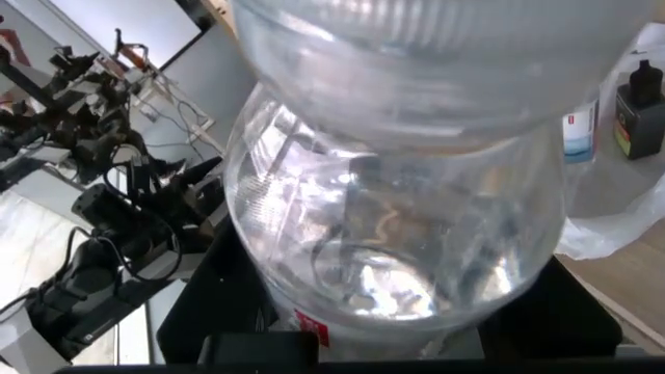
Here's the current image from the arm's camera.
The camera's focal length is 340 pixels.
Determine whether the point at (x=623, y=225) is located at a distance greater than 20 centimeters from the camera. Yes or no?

Yes.

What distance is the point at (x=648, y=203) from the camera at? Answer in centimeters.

38.0

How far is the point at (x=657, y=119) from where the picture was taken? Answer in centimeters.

42.1

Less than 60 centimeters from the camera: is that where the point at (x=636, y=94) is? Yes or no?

Yes.

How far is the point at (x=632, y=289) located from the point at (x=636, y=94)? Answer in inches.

9.6

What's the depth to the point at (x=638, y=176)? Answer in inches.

18.2

